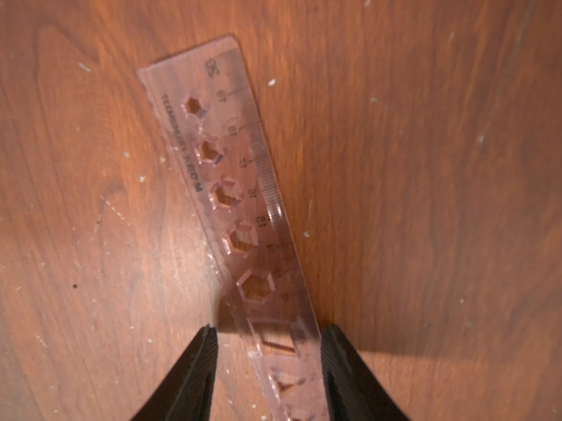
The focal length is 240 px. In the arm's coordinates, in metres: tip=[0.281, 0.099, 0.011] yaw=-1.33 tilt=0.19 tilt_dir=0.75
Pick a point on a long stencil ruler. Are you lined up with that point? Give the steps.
Long stencil ruler: pixel (198, 88)
Spot straight below the gripper: (275, 335)
Offset right in the image ≈ -0.026 m
Offset up in the image ≈ 0.089 m
Image right, in the arm's axes = (cos(yaw), sin(yaw)) = (cos(-1.33), sin(-1.33)) = (0.238, -0.971)
Image up, in the arm's axes = (-sin(yaw), cos(yaw)) = (0.971, 0.238)
Move = offset right × image right + offset up × image up = -0.026 × (0.238, -0.971) + 0.089 × (0.971, 0.238) = (0.080, 0.046) m
Target = tip + move = (0.281, 0.099) + (0.080, 0.046) = (0.361, 0.145) m
Length of the move = √(0.080² + 0.046²) = 0.092 m
Lined up (within 0.02 m)? 0.092 ≥ 0.02, so no
